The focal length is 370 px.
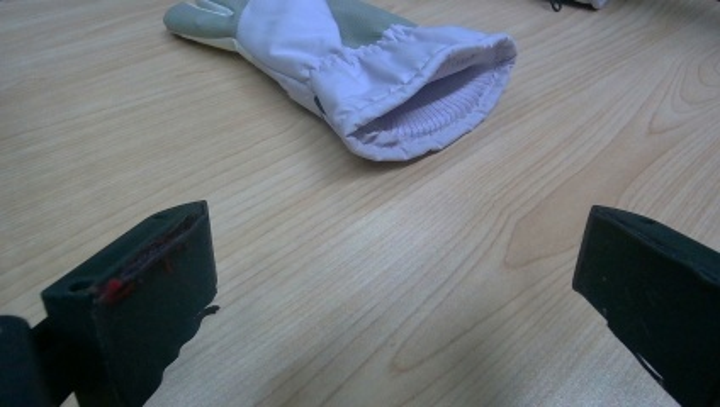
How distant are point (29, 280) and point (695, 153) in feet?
0.991

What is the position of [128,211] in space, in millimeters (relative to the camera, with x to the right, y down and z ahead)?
(-102, 3, 161)

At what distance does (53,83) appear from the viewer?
23.7 cm

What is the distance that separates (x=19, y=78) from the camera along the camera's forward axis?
0.242 meters

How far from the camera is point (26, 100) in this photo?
223 millimetres

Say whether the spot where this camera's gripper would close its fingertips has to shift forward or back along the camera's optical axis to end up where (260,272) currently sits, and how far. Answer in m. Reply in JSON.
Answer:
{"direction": "forward", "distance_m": 0.027}

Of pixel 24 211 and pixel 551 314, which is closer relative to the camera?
pixel 551 314

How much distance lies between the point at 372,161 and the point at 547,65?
154 mm

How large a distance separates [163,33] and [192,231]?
0.282m

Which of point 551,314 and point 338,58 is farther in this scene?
point 338,58

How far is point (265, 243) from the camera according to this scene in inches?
5.87

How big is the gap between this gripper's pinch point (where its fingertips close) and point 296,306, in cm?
4.6

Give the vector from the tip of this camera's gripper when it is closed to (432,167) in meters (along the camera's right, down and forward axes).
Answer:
(0.025, -0.025, 0.066)

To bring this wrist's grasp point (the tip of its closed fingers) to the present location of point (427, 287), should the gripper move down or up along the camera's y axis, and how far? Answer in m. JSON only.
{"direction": "down", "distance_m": 0.023}

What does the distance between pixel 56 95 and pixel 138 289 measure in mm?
239

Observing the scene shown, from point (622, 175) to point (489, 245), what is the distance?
0.272ft

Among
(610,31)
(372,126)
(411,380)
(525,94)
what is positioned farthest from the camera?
(610,31)

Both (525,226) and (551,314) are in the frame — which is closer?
(551,314)

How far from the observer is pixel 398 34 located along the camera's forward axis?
199 mm

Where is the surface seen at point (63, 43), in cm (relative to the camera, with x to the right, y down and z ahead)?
(-22.6, -12.3, 27.9)

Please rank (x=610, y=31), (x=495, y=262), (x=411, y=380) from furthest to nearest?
1. (x=610, y=31)
2. (x=495, y=262)
3. (x=411, y=380)

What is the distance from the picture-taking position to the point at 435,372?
11.5cm

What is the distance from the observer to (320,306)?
13.1 cm

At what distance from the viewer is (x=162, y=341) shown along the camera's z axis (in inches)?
2.69

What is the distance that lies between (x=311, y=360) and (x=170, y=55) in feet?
0.808

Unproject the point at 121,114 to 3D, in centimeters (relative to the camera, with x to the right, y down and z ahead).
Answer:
(-13.9, -5.2, 21.2)

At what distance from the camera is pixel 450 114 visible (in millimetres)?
192
